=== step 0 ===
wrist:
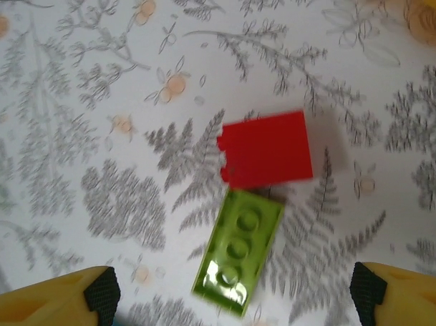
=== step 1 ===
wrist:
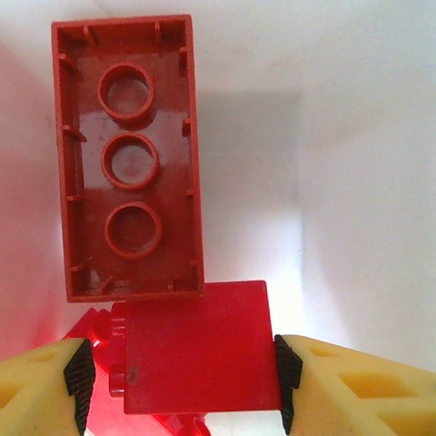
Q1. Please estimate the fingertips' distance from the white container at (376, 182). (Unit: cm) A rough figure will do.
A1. 11

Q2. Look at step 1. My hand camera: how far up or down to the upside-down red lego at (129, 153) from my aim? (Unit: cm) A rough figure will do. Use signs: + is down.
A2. -5

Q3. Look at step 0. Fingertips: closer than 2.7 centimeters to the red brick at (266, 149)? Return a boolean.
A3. false

